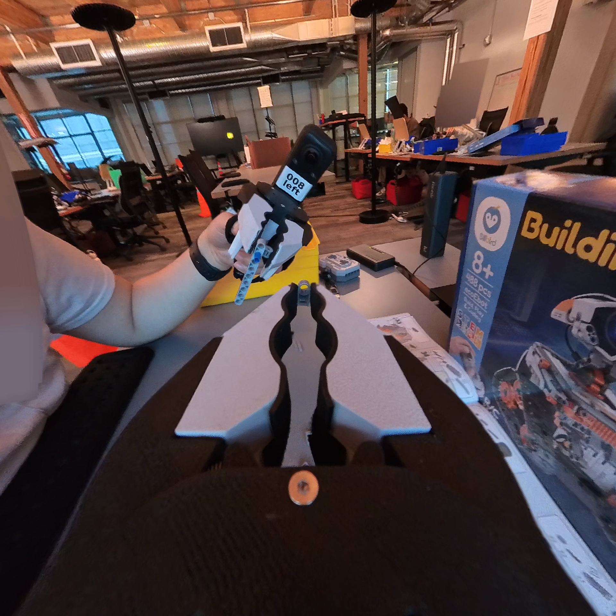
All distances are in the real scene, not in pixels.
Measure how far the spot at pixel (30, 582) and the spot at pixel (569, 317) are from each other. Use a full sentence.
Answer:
The vector from the spot at pixel (30, 582) to the spot at pixel (569, 317) has a length of 45.1 centimeters.
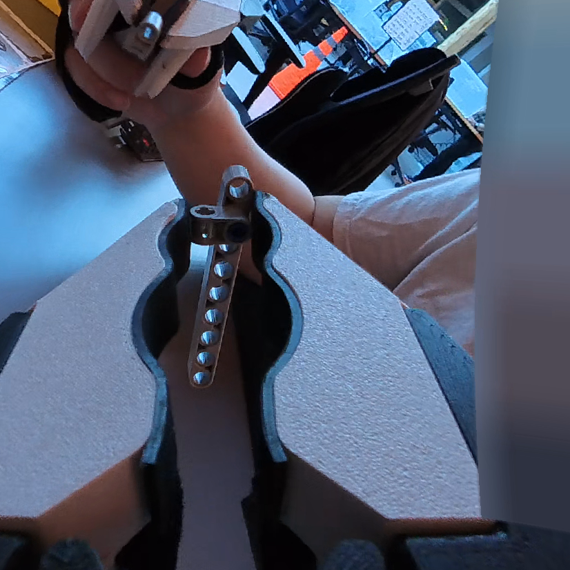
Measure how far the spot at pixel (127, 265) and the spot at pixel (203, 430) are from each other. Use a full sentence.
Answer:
The vector from the spot at pixel (127, 265) to the spot at pixel (203, 430) has a length of 31.4 centimeters.
